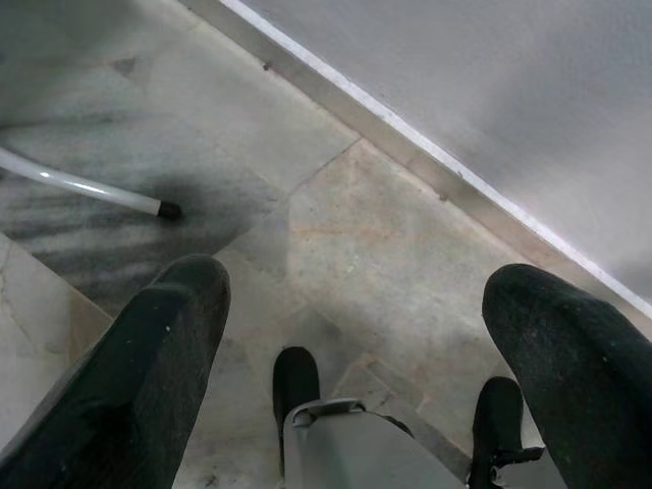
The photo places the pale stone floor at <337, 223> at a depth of 66 cm.
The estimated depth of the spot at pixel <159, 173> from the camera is 67 cm.
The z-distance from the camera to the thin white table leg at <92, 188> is 61 cm.
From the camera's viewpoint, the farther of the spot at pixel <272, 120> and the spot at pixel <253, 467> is the spot at pixel <272, 120>.
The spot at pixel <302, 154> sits 68 cm from the camera.
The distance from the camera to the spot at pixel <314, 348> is 66 cm.
